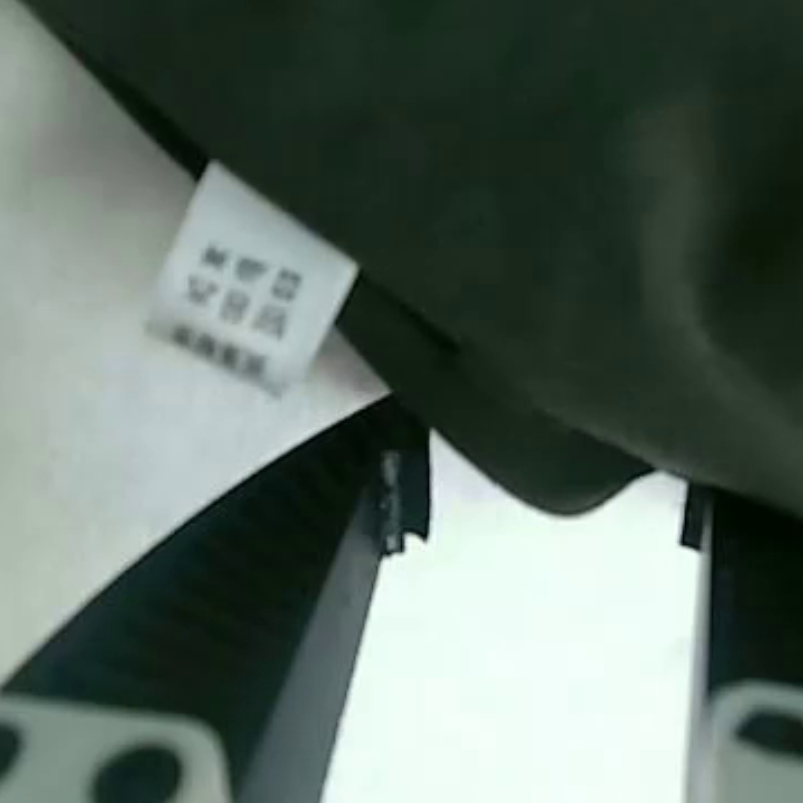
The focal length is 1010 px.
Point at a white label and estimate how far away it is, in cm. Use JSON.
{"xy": [253, 285], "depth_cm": 12.1}
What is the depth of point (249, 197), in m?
0.120
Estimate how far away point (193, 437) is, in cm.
13.1
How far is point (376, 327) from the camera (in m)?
0.130
